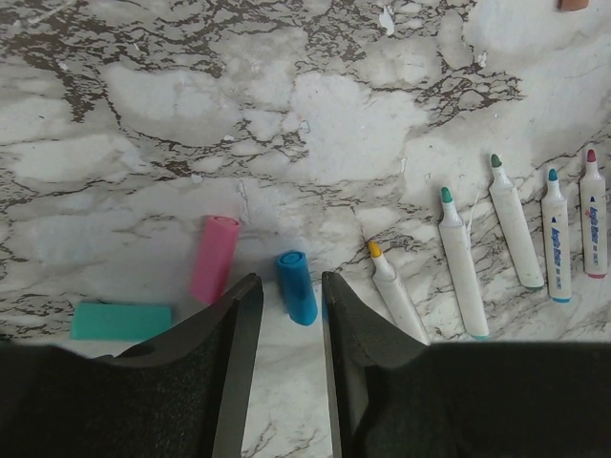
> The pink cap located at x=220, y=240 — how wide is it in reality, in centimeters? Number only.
1.2
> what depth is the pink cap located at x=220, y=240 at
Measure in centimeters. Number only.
13.3
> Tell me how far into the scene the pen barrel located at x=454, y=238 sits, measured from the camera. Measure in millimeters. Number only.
187
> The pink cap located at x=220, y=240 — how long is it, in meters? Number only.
0.033
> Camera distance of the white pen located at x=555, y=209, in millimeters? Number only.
220
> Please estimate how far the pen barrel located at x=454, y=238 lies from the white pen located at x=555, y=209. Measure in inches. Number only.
3.3
